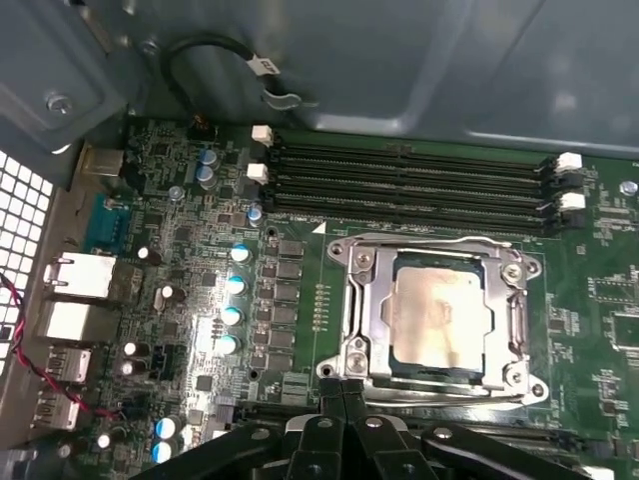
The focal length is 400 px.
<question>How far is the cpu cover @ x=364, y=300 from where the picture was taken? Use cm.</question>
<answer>Approximately 17.9 cm.</answer>
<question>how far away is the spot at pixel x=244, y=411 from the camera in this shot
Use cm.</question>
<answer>Approximately 16.5 cm.</answer>
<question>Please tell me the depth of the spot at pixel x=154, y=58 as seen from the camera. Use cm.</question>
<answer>Approximately 16.1 cm.</answer>
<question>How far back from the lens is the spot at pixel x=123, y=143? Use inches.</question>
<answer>Approximately 7.9 in.</answer>
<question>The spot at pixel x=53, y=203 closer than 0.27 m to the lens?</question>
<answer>Yes.</answer>
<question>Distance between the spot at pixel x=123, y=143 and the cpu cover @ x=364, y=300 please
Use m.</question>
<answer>Approximately 0.145 m.</answer>
